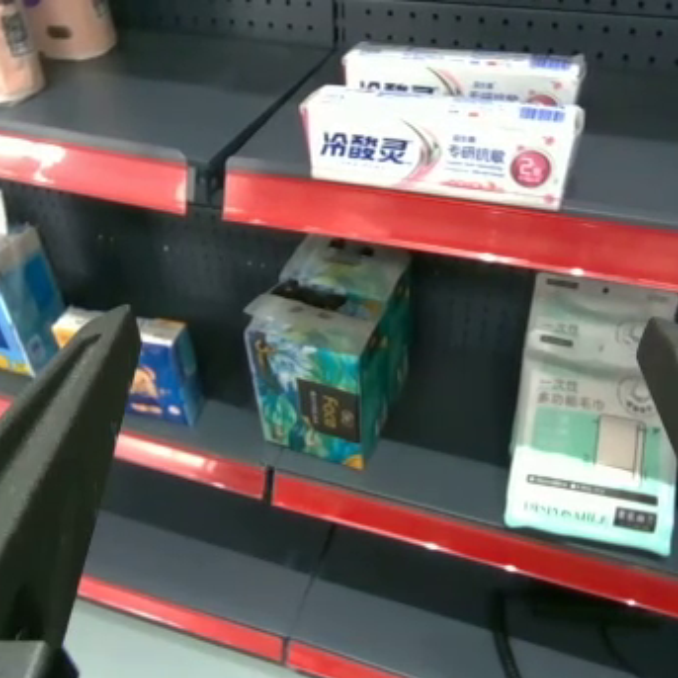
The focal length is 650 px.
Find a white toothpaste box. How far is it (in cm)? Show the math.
Pixel: (453, 147)
Edge pixels: (306, 135), (572, 159)
Size in the image = sqrt((572 - 306)^2 + (159 - 135)^2) = 267 px
Real size ≈ 19.0 cm
Depth = focal length * real size / size in the image = 650 * 19.0 / 267 = 46.3 cm
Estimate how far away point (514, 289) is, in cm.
83.9
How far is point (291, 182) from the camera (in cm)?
50.9
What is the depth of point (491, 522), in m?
0.713
